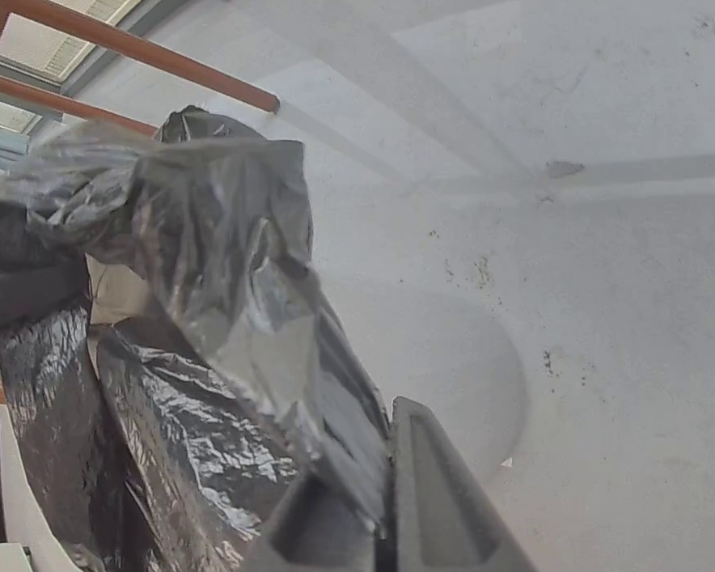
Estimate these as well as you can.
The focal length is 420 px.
What's the camera's distance to the spot at [396, 14] (cm)? Format: JSON Answer: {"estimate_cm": 43.5}
What's the distance from my viewpoint to the spot at [439, 84] (cm)? Format: JSON Answer: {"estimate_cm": 39.5}
The spot at [691, 186] — depth (cm)? Format: JSON Answer: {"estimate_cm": 25.3}
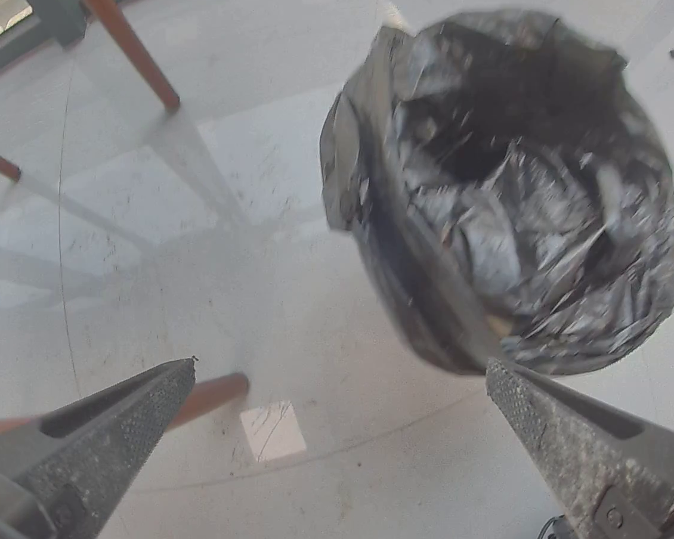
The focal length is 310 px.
What's the camera's distance to the spot at [435, 383] (cm)? Format: JSON Answer: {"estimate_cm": 36.1}
What's the distance from my viewpoint to the spot at [448, 46] (cm)? Format: JSON Answer: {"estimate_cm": 15.9}
The spot at [188, 209] — depth (cm)? Format: JSON Answer: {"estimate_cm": 38.2}
